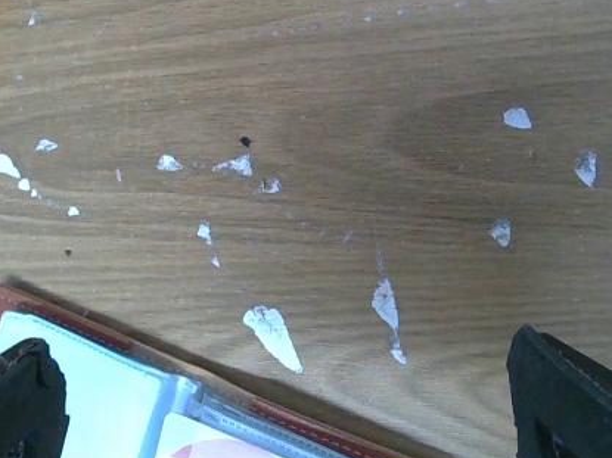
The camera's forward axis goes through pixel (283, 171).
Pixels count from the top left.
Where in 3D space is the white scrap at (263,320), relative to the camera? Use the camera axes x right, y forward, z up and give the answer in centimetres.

(-0.6, 16.9, -4.4)

